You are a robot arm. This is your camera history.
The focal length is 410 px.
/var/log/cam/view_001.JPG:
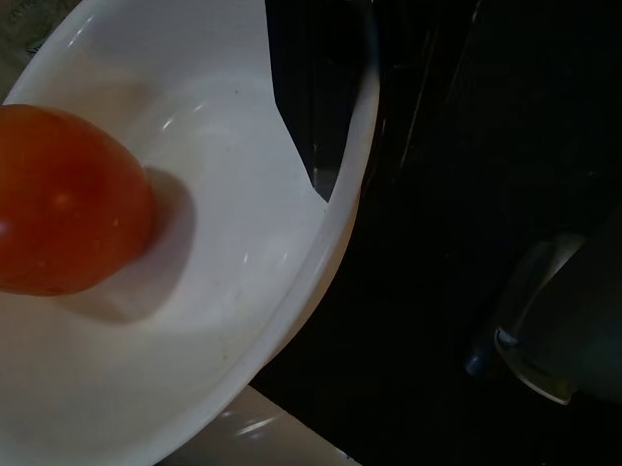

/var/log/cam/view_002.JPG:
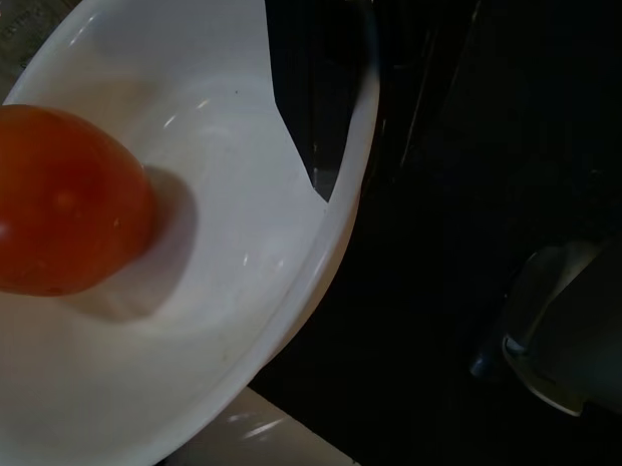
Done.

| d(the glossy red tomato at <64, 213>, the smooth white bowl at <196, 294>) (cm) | 5.1 |
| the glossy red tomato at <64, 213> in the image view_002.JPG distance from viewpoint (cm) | 10.8 |
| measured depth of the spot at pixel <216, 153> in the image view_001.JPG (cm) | 15.2 |
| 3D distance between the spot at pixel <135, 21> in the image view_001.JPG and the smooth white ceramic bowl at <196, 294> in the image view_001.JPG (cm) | 11.0 |
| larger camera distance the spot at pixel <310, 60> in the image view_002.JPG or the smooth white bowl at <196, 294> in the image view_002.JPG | smooth white bowl at <196, 294> in the image view_002.JPG |
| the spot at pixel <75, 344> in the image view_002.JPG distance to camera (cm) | 13.7 |
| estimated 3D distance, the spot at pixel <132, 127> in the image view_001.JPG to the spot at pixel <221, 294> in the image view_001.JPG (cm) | 8.6 |
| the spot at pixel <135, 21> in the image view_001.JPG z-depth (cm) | 15.8 |
